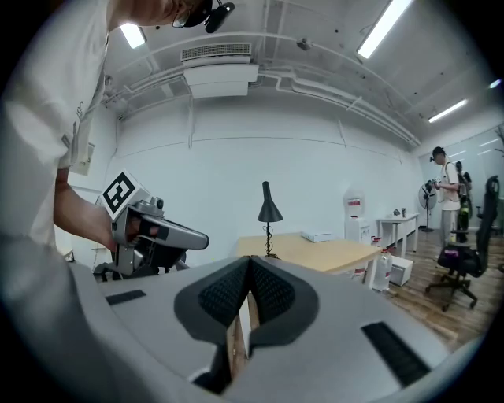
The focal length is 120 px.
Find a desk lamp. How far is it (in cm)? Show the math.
Pixel: (270, 214)
Endpoints: (258, 218), (280, 220)
Apparent size = √((280 − 258)² + (220 − 218)²) = 22 px
Actual size ≈ 12.0 cm
Distance = focal length × actual size / apparent size = 120 × 12.0 / 22 = 65.5 cm
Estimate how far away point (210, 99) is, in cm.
168.6
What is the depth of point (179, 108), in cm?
160.5
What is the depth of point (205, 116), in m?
1.64
